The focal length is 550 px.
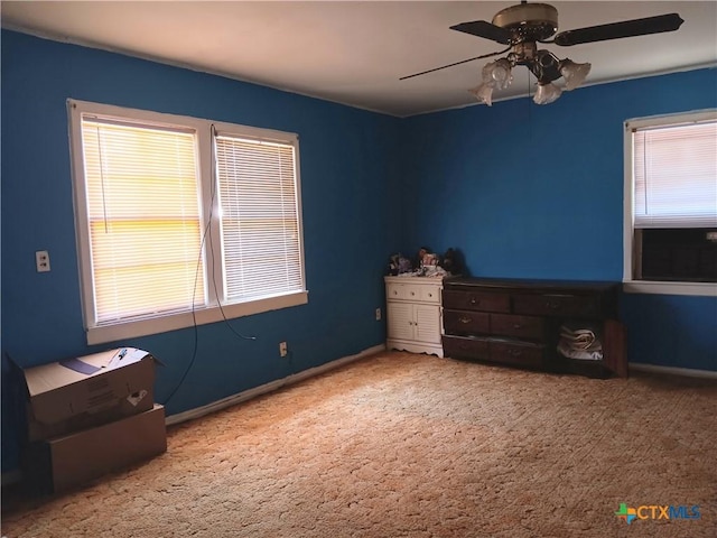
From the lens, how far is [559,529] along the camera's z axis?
231 centimetres

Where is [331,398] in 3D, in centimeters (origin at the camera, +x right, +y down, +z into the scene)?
(-20, 96, 409)

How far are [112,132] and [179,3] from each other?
1022 mm

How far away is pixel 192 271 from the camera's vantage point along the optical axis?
379cm

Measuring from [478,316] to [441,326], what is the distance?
1.40ft

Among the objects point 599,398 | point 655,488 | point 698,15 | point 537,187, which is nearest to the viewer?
point 655,488

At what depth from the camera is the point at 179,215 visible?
12.2ft

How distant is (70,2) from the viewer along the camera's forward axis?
263cm

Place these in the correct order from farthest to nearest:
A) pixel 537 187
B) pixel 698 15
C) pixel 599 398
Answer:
1. pixel 537 187
2. pixel 599 398
3. pixel 698 15

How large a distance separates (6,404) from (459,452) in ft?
8.03

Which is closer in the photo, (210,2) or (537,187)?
(210,2)

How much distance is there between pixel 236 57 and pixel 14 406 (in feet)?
7.95

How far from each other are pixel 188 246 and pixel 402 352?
2507 millimetres

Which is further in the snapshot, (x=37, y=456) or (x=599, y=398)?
(x=599, y=398)

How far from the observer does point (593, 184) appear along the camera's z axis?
4.68 metres

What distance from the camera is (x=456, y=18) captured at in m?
2.99

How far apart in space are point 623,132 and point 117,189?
12.6 feet

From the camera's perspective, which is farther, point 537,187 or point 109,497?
point 537,187

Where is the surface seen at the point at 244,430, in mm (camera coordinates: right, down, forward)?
(-722, 1028, 3510)

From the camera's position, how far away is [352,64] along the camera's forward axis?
12.5 feet

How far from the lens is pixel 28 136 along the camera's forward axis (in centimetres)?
296

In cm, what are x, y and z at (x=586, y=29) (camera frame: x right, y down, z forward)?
(100, -105, 243)

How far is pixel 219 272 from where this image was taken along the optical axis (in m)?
3.95
